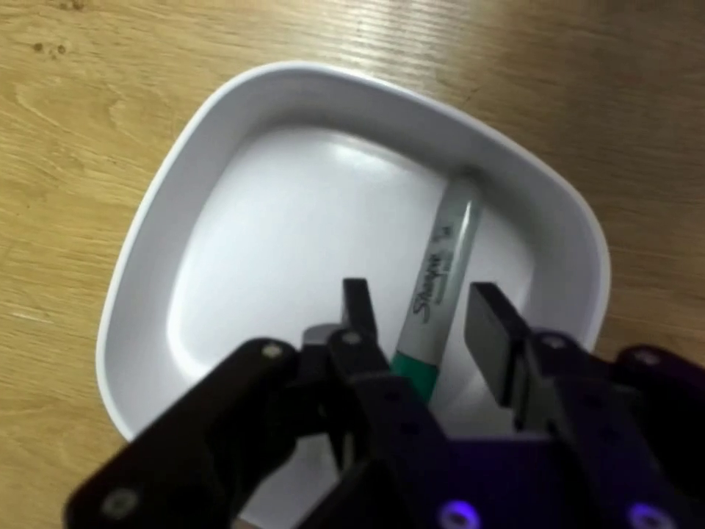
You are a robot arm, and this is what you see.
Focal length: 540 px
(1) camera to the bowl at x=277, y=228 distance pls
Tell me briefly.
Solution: 25.9 cm from the camera.
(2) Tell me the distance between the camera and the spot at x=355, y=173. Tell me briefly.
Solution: 25.7 cm from the camera.
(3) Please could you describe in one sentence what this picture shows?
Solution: A black gripper with open jaws reaches over a white, rounded-square bowl on a wooden surface, with a grey Sharpie marker with a green end lying inside the bowl.
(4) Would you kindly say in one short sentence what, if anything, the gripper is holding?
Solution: The gripper does not appear to be holding anything, as its jaws are open around a marker.
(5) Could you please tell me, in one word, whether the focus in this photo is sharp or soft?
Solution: Soft
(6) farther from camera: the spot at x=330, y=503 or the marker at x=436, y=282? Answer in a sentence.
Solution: The marker at x=436, y=282 is deeper.
